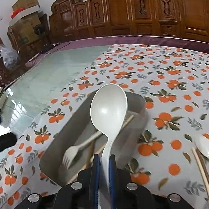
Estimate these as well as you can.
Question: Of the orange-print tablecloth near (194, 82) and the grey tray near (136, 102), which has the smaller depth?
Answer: grey tray

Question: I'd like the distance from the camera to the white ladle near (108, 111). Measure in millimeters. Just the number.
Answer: 162

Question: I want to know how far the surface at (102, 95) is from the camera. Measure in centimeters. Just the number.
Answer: 17.4

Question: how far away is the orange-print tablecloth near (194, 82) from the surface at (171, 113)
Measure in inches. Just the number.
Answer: 6.1

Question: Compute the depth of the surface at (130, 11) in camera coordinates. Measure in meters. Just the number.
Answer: 1.081

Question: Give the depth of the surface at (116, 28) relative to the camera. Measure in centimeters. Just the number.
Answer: 124.2

